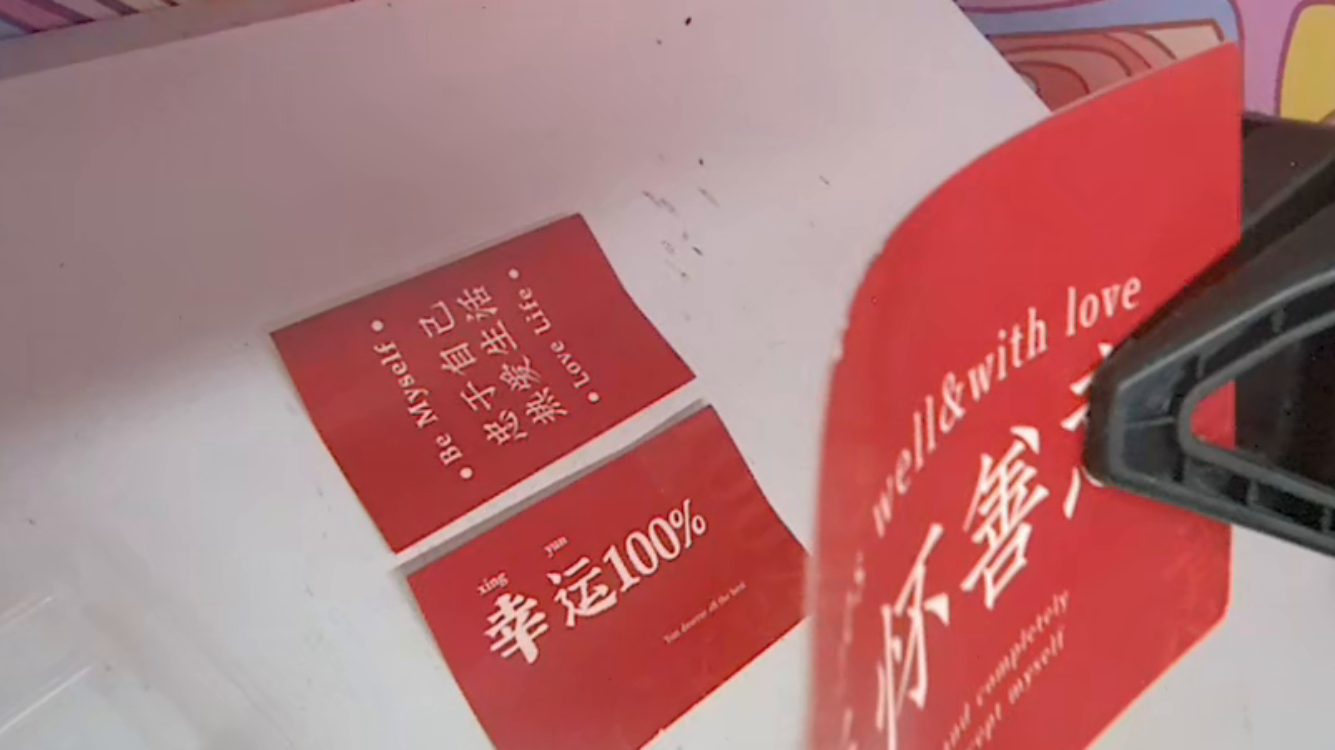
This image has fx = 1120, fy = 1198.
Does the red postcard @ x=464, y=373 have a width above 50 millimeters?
yes

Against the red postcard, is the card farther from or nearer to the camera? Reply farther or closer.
closer

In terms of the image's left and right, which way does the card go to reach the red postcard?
left

